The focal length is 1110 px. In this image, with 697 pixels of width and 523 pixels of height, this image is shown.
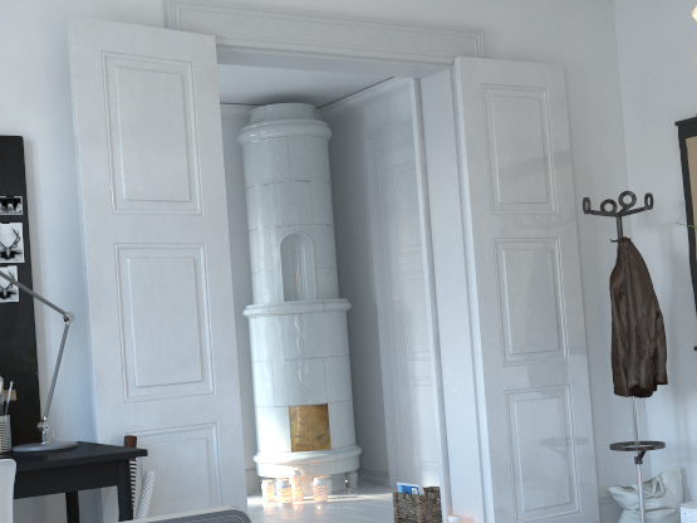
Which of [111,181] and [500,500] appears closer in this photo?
[111,181]

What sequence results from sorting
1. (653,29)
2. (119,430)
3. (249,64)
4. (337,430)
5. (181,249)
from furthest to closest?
1. (337,430)
2. (653,29)
3. (249,64)
4. (181,249)
5. (119,430)

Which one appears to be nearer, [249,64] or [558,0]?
[249,64]

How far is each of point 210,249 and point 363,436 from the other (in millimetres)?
4051

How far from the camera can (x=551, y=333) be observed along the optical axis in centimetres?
545

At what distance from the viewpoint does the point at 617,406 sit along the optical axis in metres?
5.77

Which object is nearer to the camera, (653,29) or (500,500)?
(500,500)

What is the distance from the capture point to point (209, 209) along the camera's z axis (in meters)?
4.49

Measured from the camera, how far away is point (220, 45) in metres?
4.70

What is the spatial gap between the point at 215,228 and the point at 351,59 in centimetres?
110

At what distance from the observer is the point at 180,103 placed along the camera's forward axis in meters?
4.45

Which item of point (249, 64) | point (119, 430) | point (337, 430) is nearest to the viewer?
point (119, 430)

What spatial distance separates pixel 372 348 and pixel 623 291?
121 inches

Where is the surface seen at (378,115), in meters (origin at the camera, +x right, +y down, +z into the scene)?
(0.21, -1.04, 7.99)

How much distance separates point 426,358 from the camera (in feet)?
24.6

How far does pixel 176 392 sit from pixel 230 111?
408 cm

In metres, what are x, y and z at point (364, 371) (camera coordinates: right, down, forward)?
(0.12, 0.81, 8.21)

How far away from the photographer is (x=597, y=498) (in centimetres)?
551

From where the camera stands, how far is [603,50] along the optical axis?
5.95 meters

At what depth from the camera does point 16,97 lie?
4.19 meters

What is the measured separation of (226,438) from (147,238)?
865 millimetres

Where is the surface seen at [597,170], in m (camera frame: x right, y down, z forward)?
(1.28, -0.47, 5.84)

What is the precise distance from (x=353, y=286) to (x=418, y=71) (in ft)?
10.3
